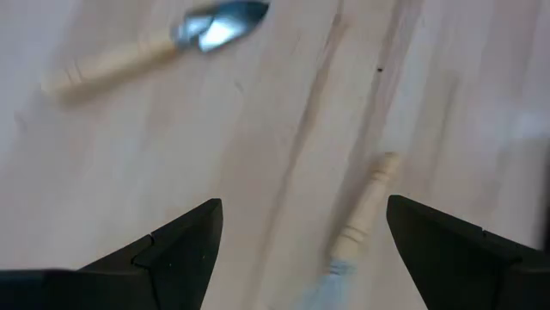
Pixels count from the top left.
Q: How far is the wooden-handled rake near (361, 214) from me, looking through this camera?
1. 119 millimetres
2. 69 millimetres
3. 356 millimetres
4. 206 millimetres
A: 4
Q: What vertical offset, in the gripper frame, lies between the wooden-handled rake near (361, 214) and the gripper's approach axis?
1. down 54 millimetres
2. up 54 millimetres
A: 1
Q: What lateral offset separates the trowel near (163, 47) from the gripper's fingertips?
1. right 98 millimetres
2. left 98 millimetres
A: 2
Q: Would you say the wooden-handled rake near (361, 214) is left or right of the gripper?
1. right
2. left
A: 1
Q: Operator here: in the gripper camera, should I jog up or down to aim at the trowel near (163, 47)?
1. down
2. up
A: 2
